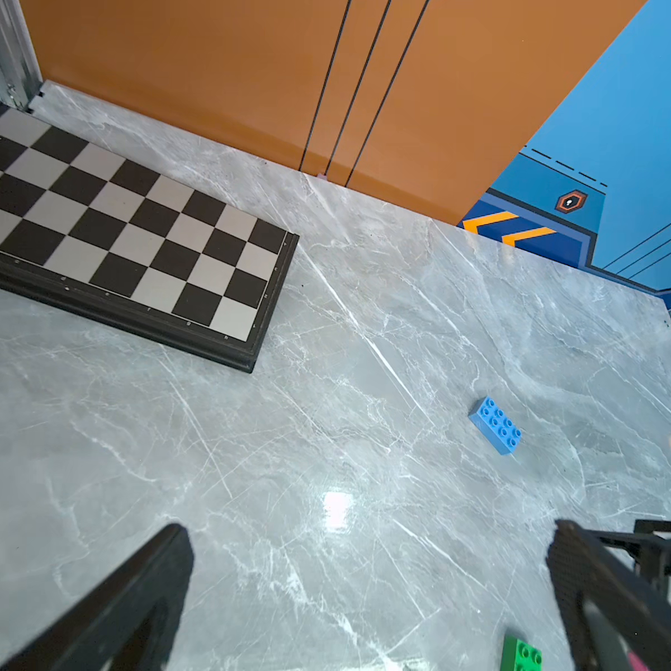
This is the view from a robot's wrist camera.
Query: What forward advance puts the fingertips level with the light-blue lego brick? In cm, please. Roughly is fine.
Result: 31cm
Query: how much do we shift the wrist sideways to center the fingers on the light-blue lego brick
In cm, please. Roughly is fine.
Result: 15cm right
